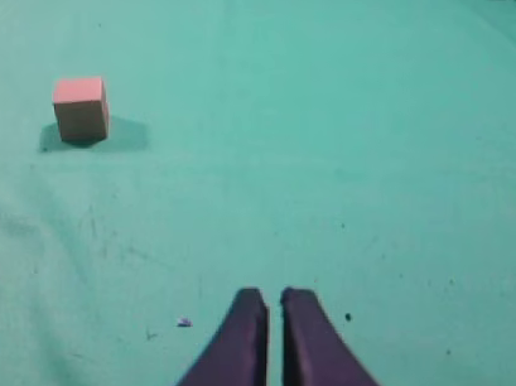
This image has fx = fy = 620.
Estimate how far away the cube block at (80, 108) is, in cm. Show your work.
Real size ≈ 4.3 cm
Endpoints: (79, 78), (82, 142)
Apparent size = √((82 - 79)² + (142 - 78)²) = 64 px
Depth = focal length · real size / apparent size = 620 · 4.3 / 64 = 41.7 cm
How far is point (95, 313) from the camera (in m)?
0.289
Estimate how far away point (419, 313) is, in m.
0.289
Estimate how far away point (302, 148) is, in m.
0.399
